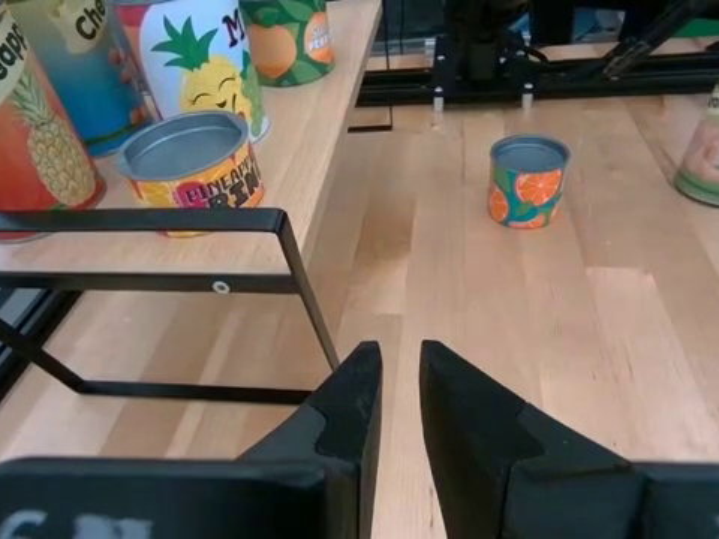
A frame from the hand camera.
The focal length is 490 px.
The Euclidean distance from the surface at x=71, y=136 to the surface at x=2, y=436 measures 22.5 centimeters.
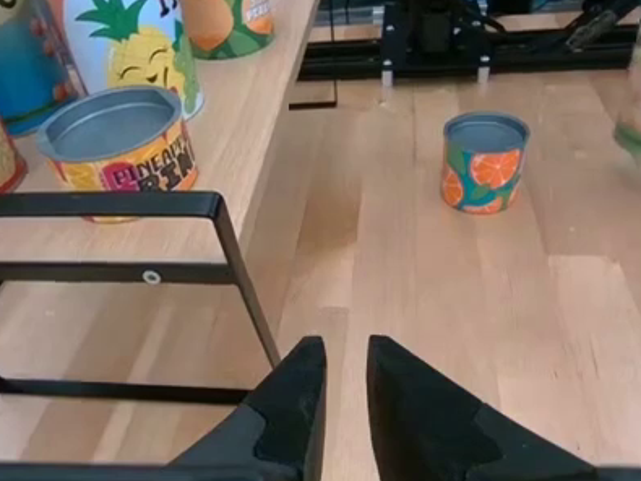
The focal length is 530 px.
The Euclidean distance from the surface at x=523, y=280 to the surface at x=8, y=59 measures 35.1 centimeters.
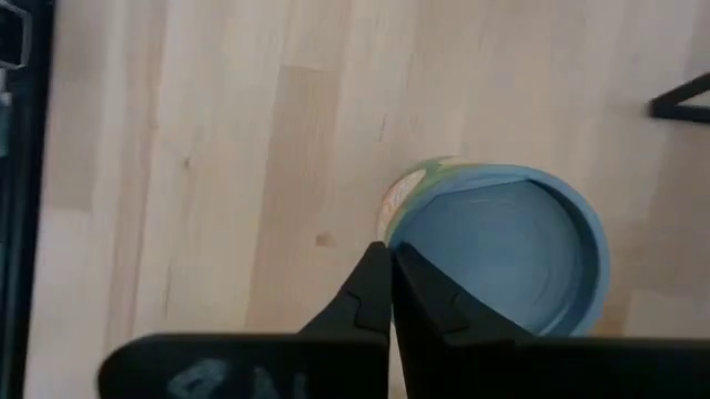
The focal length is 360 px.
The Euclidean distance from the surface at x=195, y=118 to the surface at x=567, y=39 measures 28.1 centimeters.
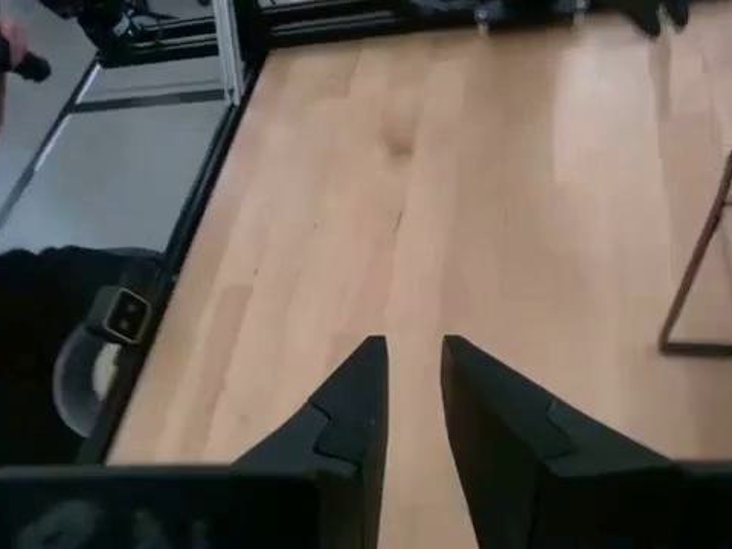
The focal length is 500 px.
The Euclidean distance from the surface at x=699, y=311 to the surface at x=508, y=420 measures 38.8 centimeters.
